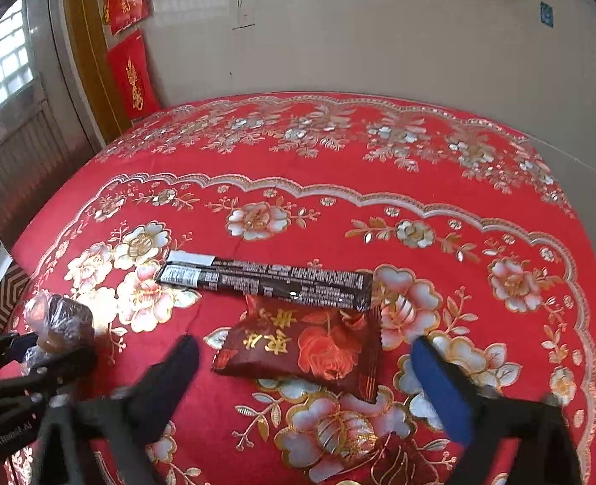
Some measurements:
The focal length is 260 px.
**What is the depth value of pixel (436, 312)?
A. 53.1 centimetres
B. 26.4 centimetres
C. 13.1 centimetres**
C

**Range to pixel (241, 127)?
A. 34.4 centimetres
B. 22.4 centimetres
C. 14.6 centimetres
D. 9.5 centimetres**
A

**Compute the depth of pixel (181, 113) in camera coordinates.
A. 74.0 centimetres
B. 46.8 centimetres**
B

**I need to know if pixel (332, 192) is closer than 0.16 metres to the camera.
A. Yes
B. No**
B

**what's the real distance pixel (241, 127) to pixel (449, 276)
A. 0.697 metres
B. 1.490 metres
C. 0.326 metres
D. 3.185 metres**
C

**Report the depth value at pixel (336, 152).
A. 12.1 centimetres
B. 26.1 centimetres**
B

